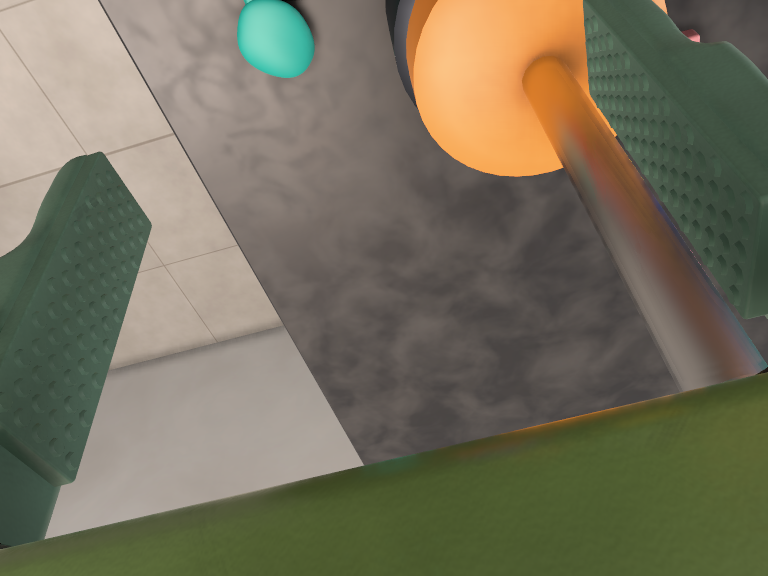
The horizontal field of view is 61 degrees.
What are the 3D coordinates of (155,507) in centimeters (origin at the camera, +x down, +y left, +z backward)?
(50.0, 52.0, -146.9)

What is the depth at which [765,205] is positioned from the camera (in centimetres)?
7.7

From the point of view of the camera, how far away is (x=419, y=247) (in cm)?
46.0

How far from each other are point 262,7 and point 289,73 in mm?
37

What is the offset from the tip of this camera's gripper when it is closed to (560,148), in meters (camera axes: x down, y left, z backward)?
(-0.014, -0.071, -0.089)

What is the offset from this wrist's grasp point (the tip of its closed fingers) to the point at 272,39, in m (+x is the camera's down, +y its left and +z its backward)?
(-0.095, 0.050, -0.199)

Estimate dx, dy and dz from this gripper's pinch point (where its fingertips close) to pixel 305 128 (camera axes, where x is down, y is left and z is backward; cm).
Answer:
(-6.0, 3.9, -24.8)

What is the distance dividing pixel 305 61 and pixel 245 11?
0.129 ft

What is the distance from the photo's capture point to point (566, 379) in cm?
57.8

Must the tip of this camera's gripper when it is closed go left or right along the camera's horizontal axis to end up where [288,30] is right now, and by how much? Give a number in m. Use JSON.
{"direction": "left", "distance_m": 0.042}

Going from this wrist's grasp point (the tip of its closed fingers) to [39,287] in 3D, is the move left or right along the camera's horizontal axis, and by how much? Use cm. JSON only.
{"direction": "left", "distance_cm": 5.0}

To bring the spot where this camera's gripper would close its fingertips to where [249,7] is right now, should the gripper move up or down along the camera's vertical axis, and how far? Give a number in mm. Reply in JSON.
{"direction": "up", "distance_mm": 108}

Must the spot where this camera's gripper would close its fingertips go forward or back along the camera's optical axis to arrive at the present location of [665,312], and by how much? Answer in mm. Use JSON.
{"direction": "forward", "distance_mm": 22}

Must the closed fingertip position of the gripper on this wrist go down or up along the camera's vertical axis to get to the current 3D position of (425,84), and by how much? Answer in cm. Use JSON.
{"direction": "up", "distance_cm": 5.1}

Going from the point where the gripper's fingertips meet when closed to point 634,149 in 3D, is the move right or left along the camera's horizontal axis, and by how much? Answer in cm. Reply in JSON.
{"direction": "right", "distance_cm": 5.4}

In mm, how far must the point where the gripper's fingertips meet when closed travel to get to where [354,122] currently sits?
257

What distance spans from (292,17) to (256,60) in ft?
0.10

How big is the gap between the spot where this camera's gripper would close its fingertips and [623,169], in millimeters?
104

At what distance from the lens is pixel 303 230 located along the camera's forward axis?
0.44 m

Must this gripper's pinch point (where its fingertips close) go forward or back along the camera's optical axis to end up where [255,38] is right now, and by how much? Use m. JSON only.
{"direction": "forward", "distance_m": 0.199}
